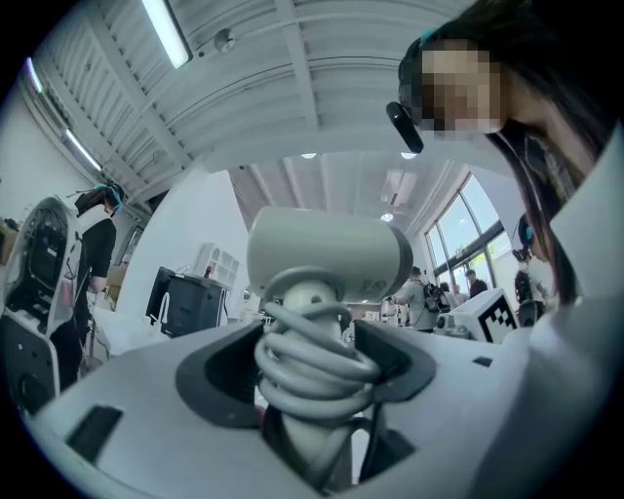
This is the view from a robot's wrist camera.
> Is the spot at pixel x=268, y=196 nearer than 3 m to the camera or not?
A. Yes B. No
B
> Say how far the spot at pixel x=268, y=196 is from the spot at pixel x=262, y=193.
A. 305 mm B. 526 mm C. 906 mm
A
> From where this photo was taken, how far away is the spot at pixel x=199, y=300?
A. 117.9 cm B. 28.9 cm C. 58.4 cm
A
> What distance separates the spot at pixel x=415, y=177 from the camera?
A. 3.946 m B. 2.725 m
A
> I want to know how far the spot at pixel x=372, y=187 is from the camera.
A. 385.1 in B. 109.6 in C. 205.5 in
C
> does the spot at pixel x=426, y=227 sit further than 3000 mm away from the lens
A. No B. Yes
B
